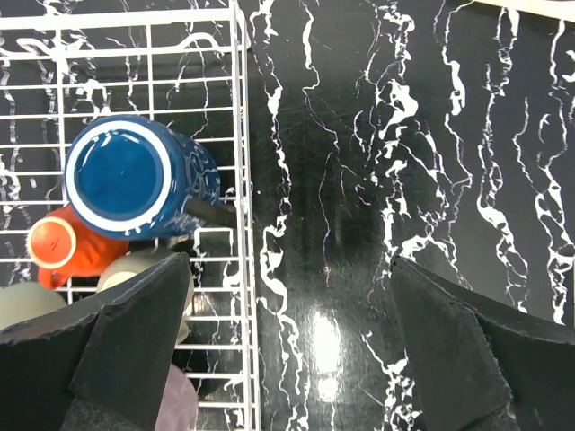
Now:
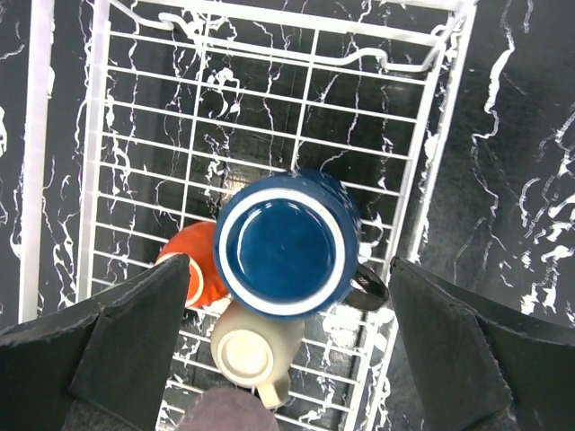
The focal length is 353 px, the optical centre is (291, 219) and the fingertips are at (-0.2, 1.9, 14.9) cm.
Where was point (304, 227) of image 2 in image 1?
[136, 151]
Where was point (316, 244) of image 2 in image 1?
[148, 163]
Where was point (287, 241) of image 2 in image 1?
[125, 166]
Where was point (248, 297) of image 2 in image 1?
[100, 220]
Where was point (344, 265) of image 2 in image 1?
[172, 173]
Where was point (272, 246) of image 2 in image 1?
[114, 173]
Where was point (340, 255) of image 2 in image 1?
[166, 166]
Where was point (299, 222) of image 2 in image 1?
[132, 147]
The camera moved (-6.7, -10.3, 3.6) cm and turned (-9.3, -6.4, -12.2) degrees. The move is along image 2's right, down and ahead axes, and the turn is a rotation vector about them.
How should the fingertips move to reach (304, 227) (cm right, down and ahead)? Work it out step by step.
Same point in image 1: (136, 151)
Lens distortion: small
With the camera's turn undone = (136, 151) rotated by (9.3, 6.4, 12.2) degrees = (198, 65)
Disparity in y = 65 - 227 = -162 px
Pixels from centre = 65 - 219 = -154 px
Depth = (focal length * move down - pixels from centre * move ahead) / disparity = (353 * (-10.3) - (-154) * 3.6) / (-162) = (-3635.9 - (-554.4)) / (-162) = -3081.5 / (-162) = 19.0 cm
Right of the camera = (x - centre x) * depth / focal length = (304 - 291) * 19.0 / 353 = 0.7 cm
Down from the camera = (y - centre y) * depth / focal length = (227 - 219) * 19.0 / 353 = 0.4 cm
From the fingertips = (right, down, depth) - fingertips = (0.7, 0.4, 19.0) - (-0.2, 1.9, 14.9) = (0.9, -1.5, 4.1) cm
Between the fingers? no
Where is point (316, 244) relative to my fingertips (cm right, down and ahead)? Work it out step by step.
Same point in image 1: (148, 163)
Lens distortion: small
With the camera's turn undone = (148, 163) rotated by (9.3, 6.4, 12.2) degrees = (208, 80)
Disparity in y = 80 - 244 = -164 px
Pixels from centre = 80 - 219 = -139 px
Depth = (focal length * move down - pixels from centre * move ahead) / disparity = (353 * (-10.3) - (-139) * 3.6) / (-164) = (-3635.9 - (-500.4)) / (-164) = -3135.5 / (-164) = 19.1 cm
Right of the camera = (x - centre x) * depth / focal length = (316 - 291) * 19.1 / 353 = 1.4 cm
Down from the camera = (y - centre y) * depth / focal length = (244 - 219) * 19.1 / 353 = 1.4 cm
From the fingertips = (right, down, depth) - fingertips = (1.4, 1.4, 19.1) - (-0.2, 1.9, 14.9) = (1.6, -0.5, 4.2) cm
Between the fingers? no
